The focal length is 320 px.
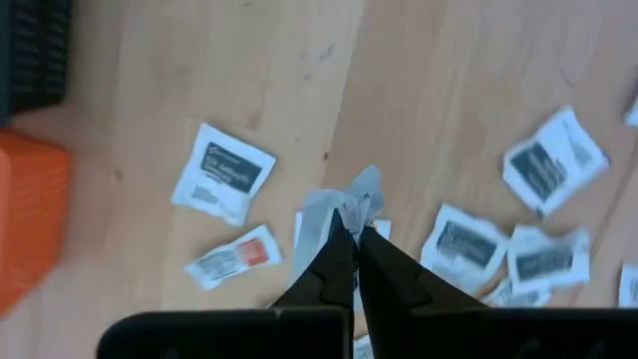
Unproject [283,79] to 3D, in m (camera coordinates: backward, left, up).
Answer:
(-0.197, 0.023, 0.063)

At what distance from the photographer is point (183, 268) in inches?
8.86

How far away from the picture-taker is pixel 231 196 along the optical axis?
0.212 meters

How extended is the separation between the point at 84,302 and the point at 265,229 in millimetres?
147

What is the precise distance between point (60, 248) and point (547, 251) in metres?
0.332

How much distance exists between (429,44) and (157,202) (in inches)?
7.90

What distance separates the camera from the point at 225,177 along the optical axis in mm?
209

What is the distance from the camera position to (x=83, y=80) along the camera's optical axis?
0.655ft

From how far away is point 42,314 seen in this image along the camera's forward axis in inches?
9.25

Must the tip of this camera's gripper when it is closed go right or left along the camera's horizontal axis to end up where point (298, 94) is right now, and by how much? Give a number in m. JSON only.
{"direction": "left", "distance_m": 0.024}

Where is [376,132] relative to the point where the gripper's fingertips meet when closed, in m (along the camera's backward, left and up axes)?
(-0.093, -0.024, 0.051)

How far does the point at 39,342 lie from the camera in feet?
0.787

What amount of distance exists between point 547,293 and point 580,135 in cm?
10.9

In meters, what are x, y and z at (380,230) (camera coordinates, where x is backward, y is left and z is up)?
(-0.215, -0.039, -0.032)

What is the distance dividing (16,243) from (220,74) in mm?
146

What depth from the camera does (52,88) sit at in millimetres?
181

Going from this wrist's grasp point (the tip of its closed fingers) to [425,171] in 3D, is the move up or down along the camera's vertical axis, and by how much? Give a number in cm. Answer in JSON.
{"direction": "up", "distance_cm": 2.7}

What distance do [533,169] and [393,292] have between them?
18.7 cm

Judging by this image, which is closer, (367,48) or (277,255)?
(367,48)

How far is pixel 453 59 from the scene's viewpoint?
0.192m

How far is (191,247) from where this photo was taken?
22.2 cm

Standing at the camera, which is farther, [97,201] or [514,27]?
[97,201]

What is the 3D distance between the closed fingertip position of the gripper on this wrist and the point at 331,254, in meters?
0.029

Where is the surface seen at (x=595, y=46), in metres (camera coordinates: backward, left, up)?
(-0.189, -0.162, 0.081)
